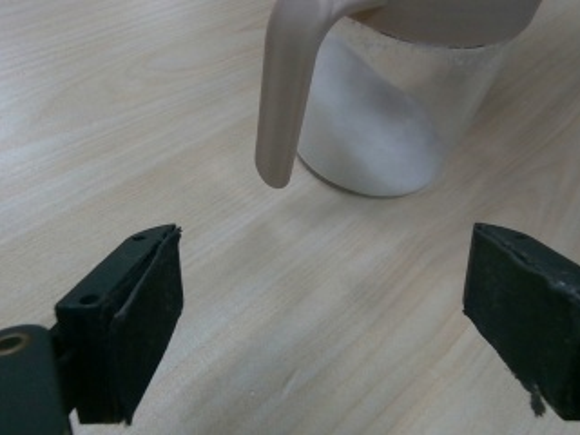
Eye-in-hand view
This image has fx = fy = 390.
Is the container at pixel (381, 116) more than 70 mm from where the picture was taken? Answer in JSON. Answer: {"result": true}
Judging from the image, how far is the surface at (396, 98) from the container at pixel (381, 116)? In millimeters, please. Answer in JSON. Answer: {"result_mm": 9}
How much distance separates the camera from the surface at (194, 89)? In millimeters, please. Answer in JSON. Answer: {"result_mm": 216}
What's the range from the camera to the surface at (26, 169)? In millimeters, please. Answer in JSON. Answer: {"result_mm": 173}
what depth is the surface at (396, 98) at
In millimeters, please. Answer in JSON. Answer: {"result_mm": 140}
How much further from the lens than the surface at (100, 339) is the surface at (550, 193)? In millimeters, please. Answer in JSON. Answer: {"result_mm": 129}
What distance is the surface at (104, 318) from the camera at? In millimeters, please. Answer in JSON. Answer: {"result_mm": 63}
